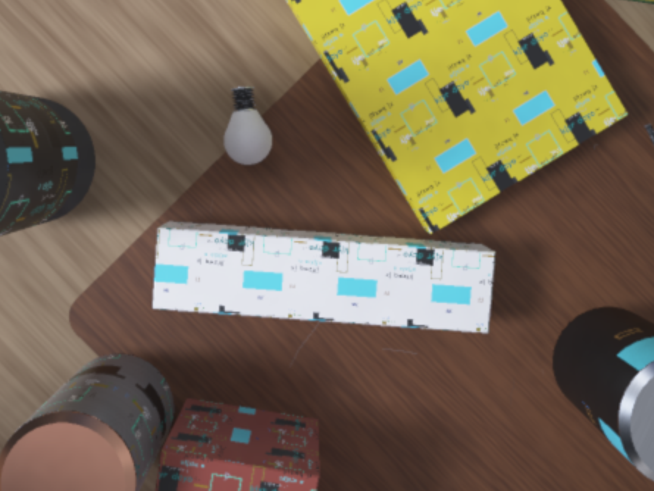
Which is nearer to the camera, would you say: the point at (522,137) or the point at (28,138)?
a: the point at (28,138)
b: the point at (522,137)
a
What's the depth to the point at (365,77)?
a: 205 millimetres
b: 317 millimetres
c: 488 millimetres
c
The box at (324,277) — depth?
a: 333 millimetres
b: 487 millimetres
b
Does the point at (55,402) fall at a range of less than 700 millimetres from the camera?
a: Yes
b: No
a
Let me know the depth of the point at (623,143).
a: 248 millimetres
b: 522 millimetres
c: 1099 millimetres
b
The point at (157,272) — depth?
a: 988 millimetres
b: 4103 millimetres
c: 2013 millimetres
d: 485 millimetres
d
